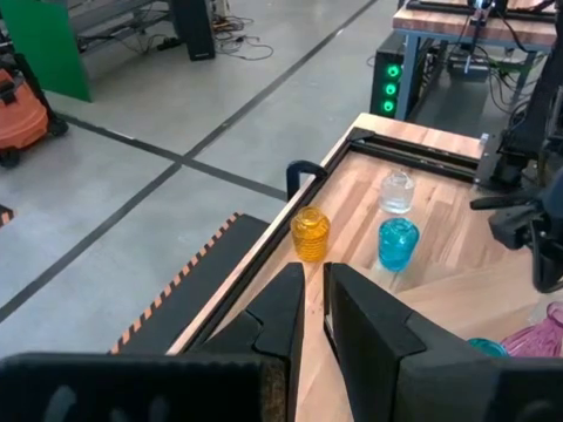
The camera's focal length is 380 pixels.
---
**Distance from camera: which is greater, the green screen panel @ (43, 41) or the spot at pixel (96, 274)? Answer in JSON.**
{"estimate": "green screen panel @ (43, 41)"}

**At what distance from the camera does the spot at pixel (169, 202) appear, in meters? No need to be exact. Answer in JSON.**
{"estimate_m": 2.2}

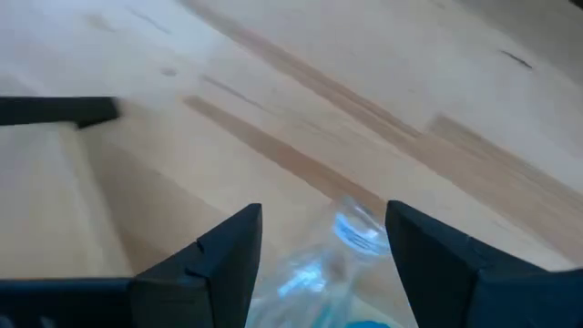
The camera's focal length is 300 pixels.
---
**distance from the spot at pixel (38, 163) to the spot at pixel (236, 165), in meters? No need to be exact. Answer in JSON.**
{"estimate_m": 0.1}

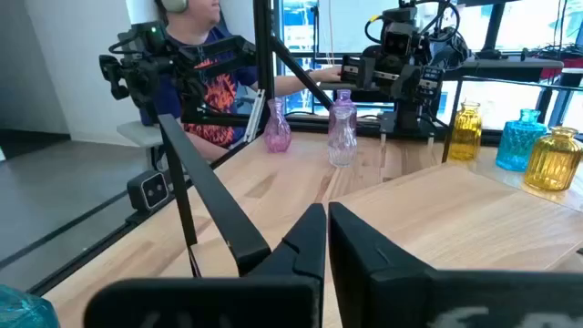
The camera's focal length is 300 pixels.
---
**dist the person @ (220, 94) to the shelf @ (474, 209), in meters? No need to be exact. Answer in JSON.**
{"estimate_m": 0.8}

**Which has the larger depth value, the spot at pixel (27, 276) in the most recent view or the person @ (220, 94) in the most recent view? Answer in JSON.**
{"estimate": "spot at pixel (27, 276) in the most recent view"}

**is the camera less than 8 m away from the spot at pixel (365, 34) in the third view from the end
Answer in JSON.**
{"estimate": true}

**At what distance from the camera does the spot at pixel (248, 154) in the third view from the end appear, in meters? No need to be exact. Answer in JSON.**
{"estimate_m": 2.5}

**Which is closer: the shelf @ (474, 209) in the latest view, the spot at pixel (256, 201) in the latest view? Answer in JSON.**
{"estimate": "shelf @ (474, 209) in the latest view"}

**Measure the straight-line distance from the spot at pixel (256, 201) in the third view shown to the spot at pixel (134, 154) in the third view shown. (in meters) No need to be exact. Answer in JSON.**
{"estimate_m": 3.1}

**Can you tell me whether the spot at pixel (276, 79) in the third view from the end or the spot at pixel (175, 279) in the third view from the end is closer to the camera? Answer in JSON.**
{"estimate": "spot at pixel (175, 279) in the third view from the end"}

